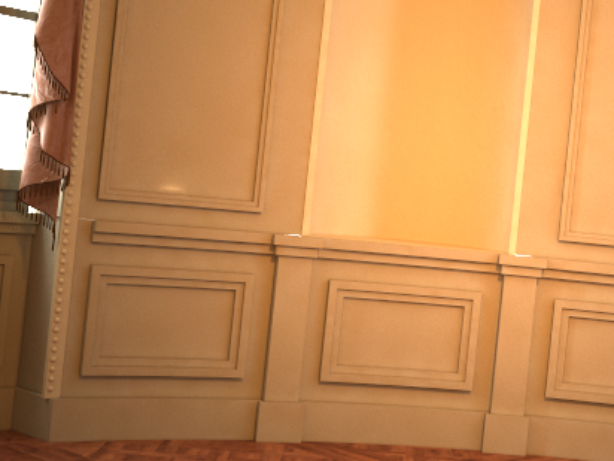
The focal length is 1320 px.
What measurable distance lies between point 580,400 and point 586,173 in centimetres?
102

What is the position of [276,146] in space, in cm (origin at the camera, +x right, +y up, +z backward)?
(-13, 36, -576)

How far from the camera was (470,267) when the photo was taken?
5883 millimetres

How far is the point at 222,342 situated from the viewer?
18.9 feet

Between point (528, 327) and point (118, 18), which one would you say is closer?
point (118, 18)

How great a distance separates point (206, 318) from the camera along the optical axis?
18.8ft

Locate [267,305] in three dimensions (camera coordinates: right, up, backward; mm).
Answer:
(-163, -320, -5794)

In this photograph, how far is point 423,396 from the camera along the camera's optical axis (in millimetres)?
5923

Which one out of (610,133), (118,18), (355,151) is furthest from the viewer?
(355,151)

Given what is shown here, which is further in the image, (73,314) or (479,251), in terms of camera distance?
(479,251)

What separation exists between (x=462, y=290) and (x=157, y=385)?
1.38 metres

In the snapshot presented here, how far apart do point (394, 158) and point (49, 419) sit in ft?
6.50

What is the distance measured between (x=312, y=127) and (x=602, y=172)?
1.32 metres

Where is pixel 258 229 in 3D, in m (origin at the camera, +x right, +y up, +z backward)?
(-0.20, 0.01, -5.76)

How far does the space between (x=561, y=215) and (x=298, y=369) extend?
53.0 inches

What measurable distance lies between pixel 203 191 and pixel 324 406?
3.52 feet

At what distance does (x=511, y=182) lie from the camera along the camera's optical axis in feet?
19.5

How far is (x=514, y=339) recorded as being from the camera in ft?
19.2

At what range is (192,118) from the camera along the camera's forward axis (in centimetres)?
563

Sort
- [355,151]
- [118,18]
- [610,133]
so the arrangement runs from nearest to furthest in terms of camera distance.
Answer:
[118,18] → [610,133] → [355,151]

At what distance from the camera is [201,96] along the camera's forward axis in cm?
564

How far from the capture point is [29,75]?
556cm

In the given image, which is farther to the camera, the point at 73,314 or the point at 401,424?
the point at 401,424
